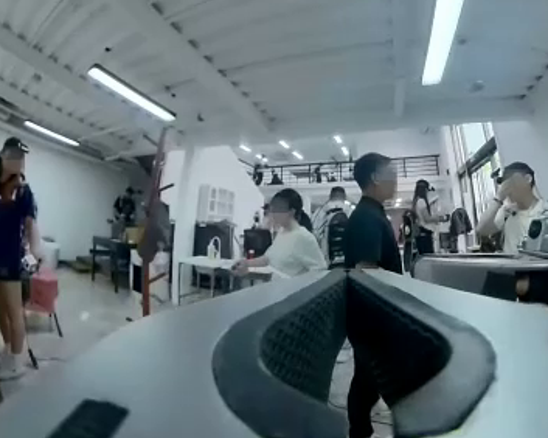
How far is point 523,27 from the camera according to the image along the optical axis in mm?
747

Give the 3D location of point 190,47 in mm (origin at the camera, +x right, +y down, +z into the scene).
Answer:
(-886, -1509, 1836)

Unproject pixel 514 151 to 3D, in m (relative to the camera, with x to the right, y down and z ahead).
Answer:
(3.637, -0.807, 2.268)

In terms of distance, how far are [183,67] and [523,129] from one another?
441.7 cm

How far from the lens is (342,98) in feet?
8.201

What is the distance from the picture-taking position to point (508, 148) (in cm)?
241.6

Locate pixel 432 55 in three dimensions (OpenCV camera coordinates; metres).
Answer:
(1.101, -1.148, 1.128)

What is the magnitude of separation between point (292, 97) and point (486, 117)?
104.10 inches

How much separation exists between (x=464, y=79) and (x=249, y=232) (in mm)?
3554

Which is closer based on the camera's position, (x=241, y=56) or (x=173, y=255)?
(x=241, y=56)

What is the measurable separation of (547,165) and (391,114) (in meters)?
2.258

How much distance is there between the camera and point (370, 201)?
1225mm

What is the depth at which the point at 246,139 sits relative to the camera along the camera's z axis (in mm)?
3607

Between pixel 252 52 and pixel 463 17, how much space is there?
1.909 metres

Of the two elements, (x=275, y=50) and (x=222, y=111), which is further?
(x=222, y=111)

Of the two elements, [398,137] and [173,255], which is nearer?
[173,255]

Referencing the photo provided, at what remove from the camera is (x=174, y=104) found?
3.079m

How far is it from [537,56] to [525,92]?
0.810 m

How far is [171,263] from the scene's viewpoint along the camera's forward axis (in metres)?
4.074

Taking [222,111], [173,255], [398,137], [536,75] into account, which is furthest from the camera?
[398,137]

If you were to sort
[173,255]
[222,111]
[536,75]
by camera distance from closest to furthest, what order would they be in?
[536,75] → [222,111] → [173,255]

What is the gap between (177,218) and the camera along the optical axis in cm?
397.1

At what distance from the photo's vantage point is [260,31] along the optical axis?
1.580 metres
